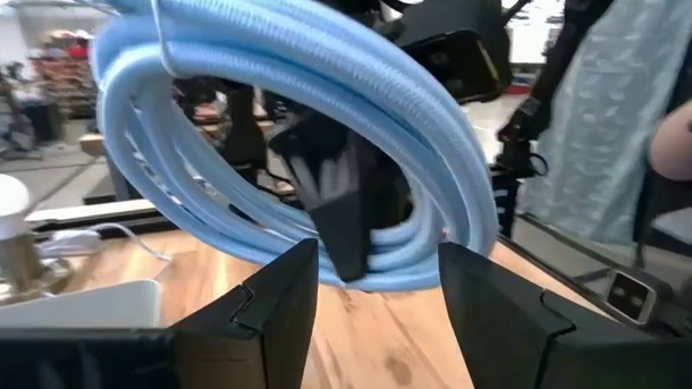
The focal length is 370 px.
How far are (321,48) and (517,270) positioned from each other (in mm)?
497

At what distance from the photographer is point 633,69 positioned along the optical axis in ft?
6.28

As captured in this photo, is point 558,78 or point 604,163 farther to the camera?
point 604,163

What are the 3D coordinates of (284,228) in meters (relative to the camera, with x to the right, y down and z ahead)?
(-0.027, 0.015, 0.160)

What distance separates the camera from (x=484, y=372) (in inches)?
3.12

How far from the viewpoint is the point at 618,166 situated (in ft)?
6.76

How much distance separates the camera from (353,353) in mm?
375

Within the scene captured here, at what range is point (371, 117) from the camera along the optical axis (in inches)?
3.58

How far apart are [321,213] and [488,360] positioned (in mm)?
93

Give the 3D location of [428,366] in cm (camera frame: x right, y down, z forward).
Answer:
(8.0, 16.8, 35.4)

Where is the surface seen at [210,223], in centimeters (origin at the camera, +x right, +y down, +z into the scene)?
(-5.5, 1.2, 14.9)

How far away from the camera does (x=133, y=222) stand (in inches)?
25.93

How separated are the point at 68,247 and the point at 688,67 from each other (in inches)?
96.59

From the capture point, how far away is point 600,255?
212.9cm

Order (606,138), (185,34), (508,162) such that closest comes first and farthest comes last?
1. (185,34)
2. (508,162)
3. (606,138)

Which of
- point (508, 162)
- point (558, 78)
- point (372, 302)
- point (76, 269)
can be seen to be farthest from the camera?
point (508, 162)

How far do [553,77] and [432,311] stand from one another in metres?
0.58

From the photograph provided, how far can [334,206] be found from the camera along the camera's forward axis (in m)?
0.15

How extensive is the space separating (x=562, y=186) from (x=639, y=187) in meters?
0.40

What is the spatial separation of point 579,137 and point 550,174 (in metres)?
0.29

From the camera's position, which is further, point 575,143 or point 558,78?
point 575,143

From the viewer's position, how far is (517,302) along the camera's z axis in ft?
0.23

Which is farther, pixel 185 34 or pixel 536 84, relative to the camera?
pixel 536 84
